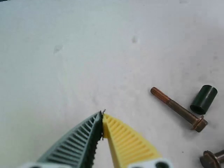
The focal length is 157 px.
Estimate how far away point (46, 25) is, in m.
0.333
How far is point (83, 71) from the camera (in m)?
0.252
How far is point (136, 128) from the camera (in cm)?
19.1
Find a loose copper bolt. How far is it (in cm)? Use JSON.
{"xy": [178, 109], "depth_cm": 18.5}
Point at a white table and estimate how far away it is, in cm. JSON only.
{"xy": [70, 52], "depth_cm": 27.9}
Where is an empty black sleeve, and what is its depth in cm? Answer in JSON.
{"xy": [203, 99], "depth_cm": 17.9}
